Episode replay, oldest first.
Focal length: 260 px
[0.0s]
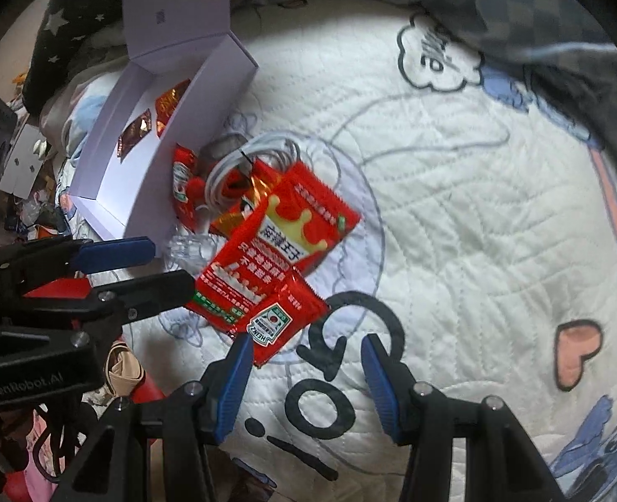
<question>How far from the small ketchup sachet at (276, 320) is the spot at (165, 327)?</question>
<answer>about 117 mm</answer>
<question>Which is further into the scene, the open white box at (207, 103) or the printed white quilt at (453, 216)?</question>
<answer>the open white box</answer>
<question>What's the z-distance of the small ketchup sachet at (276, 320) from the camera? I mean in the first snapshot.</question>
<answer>about 163 mm</answer>
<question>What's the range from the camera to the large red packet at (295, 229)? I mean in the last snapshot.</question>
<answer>about 160 mm</answer>
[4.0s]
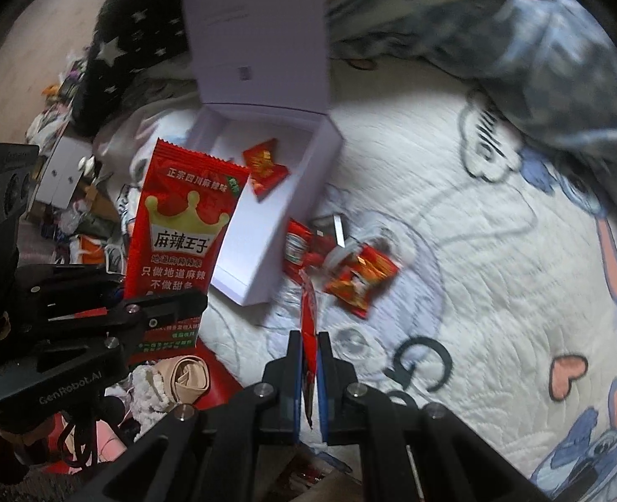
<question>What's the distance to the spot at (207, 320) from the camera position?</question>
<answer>about 340 mm</answer>
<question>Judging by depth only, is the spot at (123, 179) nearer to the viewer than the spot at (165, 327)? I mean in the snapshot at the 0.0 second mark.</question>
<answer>no</answer>
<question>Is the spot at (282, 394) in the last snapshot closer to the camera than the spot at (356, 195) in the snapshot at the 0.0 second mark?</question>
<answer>yes</answer>
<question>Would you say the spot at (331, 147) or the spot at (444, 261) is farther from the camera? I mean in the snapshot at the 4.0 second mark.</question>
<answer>the spot at (331, 147)</answer>
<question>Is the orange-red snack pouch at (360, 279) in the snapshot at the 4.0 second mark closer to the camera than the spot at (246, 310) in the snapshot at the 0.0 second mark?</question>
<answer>no</answer>
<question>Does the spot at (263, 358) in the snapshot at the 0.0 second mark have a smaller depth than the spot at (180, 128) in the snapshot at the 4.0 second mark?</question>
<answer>yes</answer>
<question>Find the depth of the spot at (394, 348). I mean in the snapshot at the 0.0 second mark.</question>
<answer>about 146 mm</answer>
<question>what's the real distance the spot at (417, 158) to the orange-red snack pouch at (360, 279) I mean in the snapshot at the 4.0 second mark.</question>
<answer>about 151 mm</answer>
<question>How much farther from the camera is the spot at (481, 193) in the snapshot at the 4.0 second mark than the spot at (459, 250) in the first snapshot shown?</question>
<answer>82 mm</answer>
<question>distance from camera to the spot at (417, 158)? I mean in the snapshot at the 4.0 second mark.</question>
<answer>about 260 mm</answer>
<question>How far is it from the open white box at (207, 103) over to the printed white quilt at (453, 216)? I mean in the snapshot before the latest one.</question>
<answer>about 218 mm</answer>
